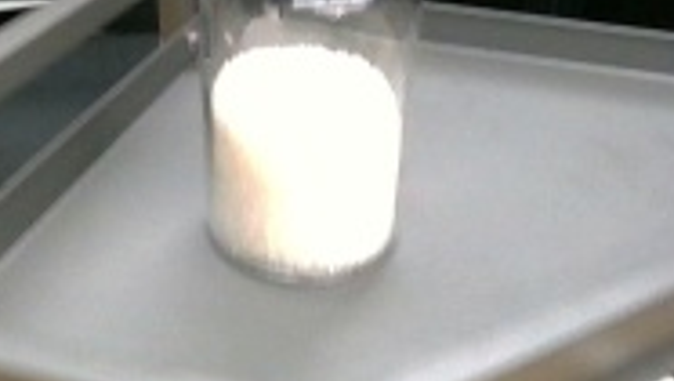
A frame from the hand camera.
At what distance from the camera does the white jar at (306, 78) appear?
(A) 7.5 inches
(B) 4.7 inches
(C) 11.8 inches
(D) 3.0 inches
=> (A) 7.5 inches
how far is it the white jar at (306, 78) to point (259, 215)
(A) 0.8 inches
(B) 1.7 inches
=> (B) 1.7 inches
Which sits closer to the camera, point (309, 234) or point (487, 190), in this frame?
(A) point (309, 234)
(B) point (487, 190)
=> (A) point (309, 234)
Which is farther away in this picture, point (128, 237) or point (599, 81)?
(A) point (599, 81)
(B) point (128, 237)
=> (A) point (599, 81)
Point (462, 143) farther than point (280, 99) by?
(A) 1.9 inches
(B) 14.3 inches
(C) 3.7 inches
(D) 7.3 inches
=> (C) 3.7 inches
If I'm looking through this camera, how far away is point (259, 215)?
(A) 17.3 inches
(B) 8.3 inches
(C) 35.9 inches
=> (B) 8.3 inches
